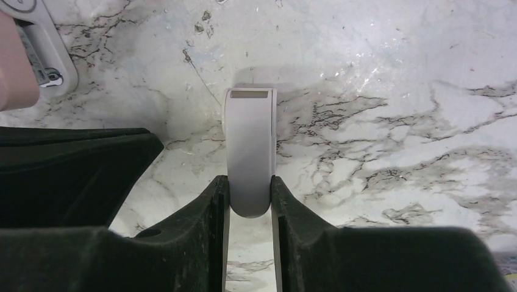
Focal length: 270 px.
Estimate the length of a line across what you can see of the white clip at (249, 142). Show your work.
Actual span ≈ 6.7 cm
Edge pixels: (248, 217), (250, 88)
Span in pixels = sqrt((250 - 248)^2 + (217 - 88)^2) = 129 px
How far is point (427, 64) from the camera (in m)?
0.131
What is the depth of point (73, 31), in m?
0.144
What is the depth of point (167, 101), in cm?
15.8
